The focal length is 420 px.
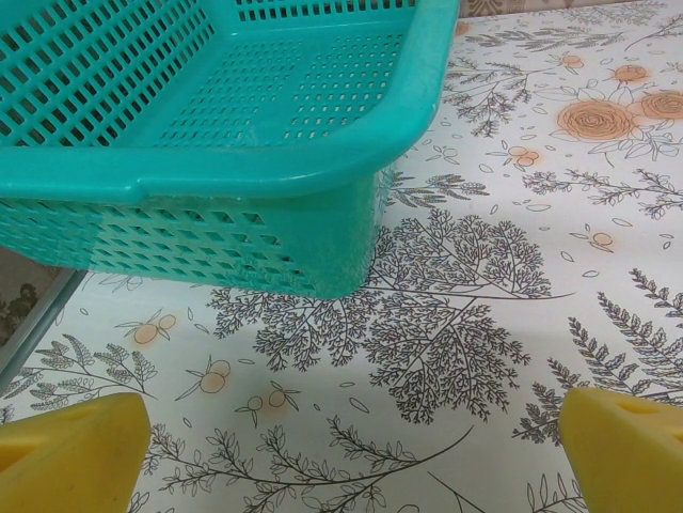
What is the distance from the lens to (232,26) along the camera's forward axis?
38.9 cm

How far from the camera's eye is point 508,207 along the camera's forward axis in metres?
0.208

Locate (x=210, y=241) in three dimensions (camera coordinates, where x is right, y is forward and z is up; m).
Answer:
(-0.047, 0.145, 0.006)

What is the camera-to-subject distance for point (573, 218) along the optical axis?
0.645ft

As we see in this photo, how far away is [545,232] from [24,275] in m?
0.329

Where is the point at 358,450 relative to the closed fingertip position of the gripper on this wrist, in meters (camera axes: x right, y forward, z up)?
(0.003, 0.054, -0.035)

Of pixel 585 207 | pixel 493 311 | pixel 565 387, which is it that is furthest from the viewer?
pixel 585 207

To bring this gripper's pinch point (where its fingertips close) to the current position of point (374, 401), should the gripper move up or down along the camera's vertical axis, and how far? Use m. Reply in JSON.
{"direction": "down", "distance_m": 0.021}

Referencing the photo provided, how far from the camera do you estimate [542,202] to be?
206 mm

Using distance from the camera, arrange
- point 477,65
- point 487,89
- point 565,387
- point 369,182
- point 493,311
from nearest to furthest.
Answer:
1. point 369,182
2. point 565,387
3. point 493,311
4. point 487,89
5. point 477,65

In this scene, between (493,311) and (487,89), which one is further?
(487,89)

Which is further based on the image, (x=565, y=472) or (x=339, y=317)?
(x=339, y=317)

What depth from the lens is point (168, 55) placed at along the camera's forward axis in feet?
1.084

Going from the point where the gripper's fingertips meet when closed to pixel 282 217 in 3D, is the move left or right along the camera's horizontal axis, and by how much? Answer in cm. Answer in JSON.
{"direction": "left", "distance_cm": 2.0}

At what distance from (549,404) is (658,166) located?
14.5 cm

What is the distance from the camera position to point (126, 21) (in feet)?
0.984

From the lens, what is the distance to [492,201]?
212 mm

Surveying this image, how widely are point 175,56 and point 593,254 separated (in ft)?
1.100

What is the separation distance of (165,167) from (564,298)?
157 mm

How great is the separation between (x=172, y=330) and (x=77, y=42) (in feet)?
0.678

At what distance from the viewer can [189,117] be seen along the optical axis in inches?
12.46

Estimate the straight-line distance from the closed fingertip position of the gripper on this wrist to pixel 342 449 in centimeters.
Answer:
6.6

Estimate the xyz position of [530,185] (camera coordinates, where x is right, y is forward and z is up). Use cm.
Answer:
(9.6, 21.5, 3.7)

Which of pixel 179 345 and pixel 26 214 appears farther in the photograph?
pixel 179 345

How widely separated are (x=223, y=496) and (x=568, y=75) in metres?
0.307

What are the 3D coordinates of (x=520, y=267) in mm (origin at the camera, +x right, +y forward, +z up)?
(78, 184, -5)

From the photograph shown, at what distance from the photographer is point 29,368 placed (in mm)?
196
